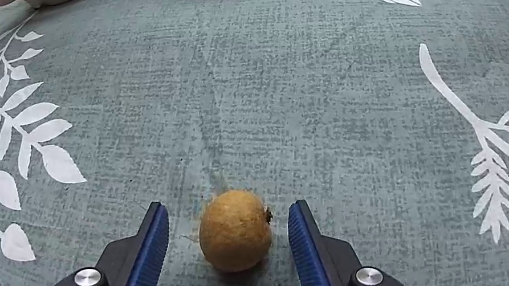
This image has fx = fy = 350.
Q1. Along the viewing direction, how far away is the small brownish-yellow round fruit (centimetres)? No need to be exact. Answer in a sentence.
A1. That's 11 centimeters.

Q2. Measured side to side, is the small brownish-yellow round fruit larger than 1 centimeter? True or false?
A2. True.

